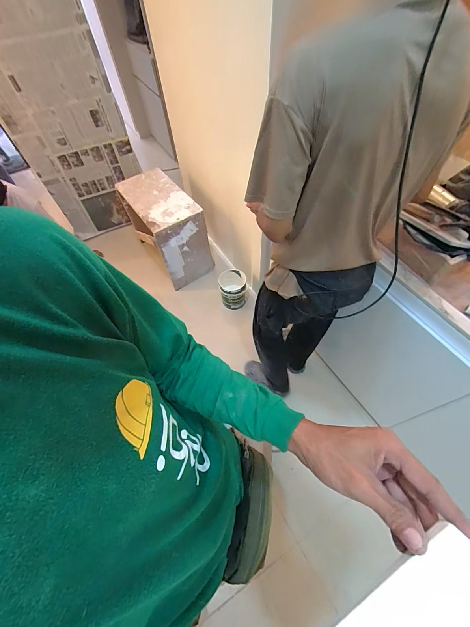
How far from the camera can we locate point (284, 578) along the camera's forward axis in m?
1.079

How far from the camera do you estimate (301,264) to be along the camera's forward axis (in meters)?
0.704

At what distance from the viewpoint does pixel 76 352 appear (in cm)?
19.7

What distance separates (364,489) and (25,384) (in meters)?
0.303

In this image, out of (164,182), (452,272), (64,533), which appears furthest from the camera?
(164,182)

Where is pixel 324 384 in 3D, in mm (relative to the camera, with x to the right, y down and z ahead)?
(492, 390, 1488)

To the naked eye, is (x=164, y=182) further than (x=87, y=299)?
Yes

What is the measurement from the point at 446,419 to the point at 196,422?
104.5 centimetres

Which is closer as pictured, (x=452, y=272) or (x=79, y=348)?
(x=79, y=348)

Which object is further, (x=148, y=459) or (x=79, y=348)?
(x=148, y=459)

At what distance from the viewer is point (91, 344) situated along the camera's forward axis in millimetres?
208

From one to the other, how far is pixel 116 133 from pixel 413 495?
2.256 m

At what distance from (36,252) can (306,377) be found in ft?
4.911

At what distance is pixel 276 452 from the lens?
4.404 feet

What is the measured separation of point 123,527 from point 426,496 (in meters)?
0.269

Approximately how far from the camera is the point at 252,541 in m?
0.426

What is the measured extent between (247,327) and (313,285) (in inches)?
46.65

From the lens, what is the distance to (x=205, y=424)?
43.5 centimetres

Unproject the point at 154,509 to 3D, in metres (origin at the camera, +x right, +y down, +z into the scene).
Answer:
(-0.071, 0.172, 0.238)

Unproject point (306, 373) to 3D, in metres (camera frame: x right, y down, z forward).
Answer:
(0.404, 0.337, 1.521)

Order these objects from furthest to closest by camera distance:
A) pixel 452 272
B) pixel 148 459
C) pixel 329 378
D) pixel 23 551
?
1. pixel 329 378
2. pixel 452 272
3. pixel 148 459
4. pixel 23 551

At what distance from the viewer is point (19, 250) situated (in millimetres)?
181

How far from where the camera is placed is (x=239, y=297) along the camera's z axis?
5.484 ft
